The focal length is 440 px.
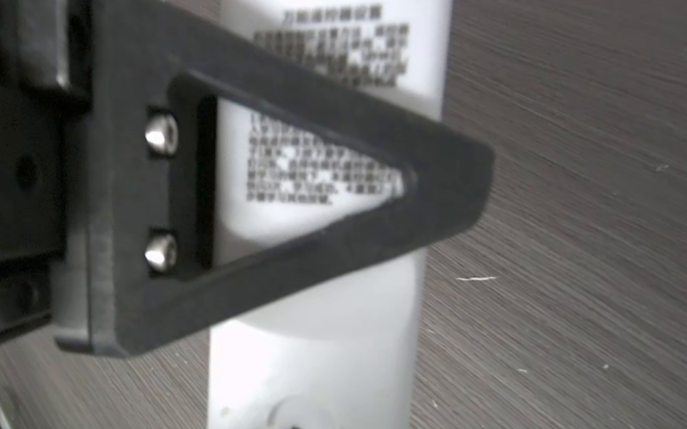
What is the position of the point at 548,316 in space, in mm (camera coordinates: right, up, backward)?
(126, -65, -324)

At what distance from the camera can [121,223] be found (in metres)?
0.073

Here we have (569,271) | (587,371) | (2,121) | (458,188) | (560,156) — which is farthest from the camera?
(560,156)

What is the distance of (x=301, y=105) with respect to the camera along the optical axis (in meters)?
0.085

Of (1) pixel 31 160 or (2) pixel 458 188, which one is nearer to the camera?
(1) pixel 31 160

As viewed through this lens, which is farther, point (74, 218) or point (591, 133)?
point (591, 133)

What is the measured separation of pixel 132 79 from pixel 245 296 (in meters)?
0.043

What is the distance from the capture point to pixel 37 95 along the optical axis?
0.219 feet

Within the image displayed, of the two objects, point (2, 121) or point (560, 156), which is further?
point (560, 156)

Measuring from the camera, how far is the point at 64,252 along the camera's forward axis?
73mm

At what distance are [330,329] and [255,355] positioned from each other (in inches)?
0.70

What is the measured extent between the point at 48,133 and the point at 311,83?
0.049 m

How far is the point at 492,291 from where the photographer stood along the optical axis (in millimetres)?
334

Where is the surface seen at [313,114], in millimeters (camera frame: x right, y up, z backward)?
(-7, 18, -86)

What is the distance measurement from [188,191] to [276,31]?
37 mm

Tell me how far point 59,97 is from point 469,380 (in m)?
0.307

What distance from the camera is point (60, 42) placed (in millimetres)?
65

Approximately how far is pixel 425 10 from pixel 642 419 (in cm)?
29.3

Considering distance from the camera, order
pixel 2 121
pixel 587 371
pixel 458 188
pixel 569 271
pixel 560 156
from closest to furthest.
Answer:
1. pixel 2 121
2. pixel 458 188
3. pixel 587 371
4. pixel 569 271
5. pixel 560 156

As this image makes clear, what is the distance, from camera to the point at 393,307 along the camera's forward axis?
9.8 cm

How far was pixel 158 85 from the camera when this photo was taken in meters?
0.076

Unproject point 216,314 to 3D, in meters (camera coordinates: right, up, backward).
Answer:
(-0.025, -0.018, -0.081)

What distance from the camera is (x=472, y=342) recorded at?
1.065 ft
